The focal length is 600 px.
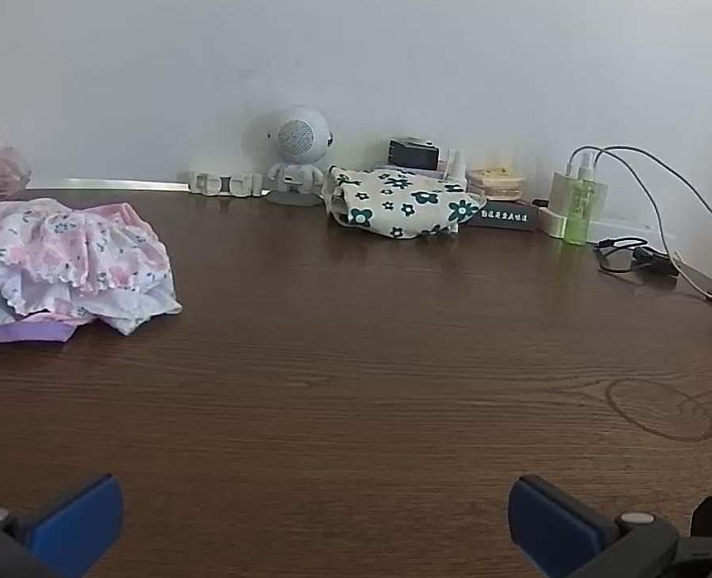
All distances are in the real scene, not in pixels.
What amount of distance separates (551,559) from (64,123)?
2.891 ft

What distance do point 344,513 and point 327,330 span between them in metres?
0.185

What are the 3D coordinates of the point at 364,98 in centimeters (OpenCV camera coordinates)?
(1.5, -27.5, 83.0)

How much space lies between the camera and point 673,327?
496mm

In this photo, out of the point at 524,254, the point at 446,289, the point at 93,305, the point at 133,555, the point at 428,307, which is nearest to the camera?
the point at 133,555

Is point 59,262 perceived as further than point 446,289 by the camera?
No

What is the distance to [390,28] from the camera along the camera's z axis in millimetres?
800

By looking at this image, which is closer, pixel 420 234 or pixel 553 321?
pixel 553 321

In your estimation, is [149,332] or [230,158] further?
[230,158]

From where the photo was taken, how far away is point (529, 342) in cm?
41.6

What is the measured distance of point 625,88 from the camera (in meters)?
0.853

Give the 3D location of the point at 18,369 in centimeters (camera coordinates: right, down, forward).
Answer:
(-18.8, 4.2, 29.3)

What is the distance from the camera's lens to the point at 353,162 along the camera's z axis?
858 mm

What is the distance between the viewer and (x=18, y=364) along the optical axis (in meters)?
0.298

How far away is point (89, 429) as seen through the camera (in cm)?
25.3

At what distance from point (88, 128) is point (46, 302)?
572 mm

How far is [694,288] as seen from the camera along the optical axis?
641mm

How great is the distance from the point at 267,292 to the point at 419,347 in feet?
0.440

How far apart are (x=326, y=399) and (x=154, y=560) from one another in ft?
0.465

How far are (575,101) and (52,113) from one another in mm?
791

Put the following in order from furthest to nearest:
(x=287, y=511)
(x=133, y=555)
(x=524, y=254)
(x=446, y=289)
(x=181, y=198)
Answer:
(x=181, y=198) > (x=524, y=254) > (x=446, y=289) > (x=287, y=511) > (x=133, y=555)

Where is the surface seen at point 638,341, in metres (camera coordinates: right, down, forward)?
(0.230, 0.038, 0.444)

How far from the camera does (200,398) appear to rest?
11.56 inches
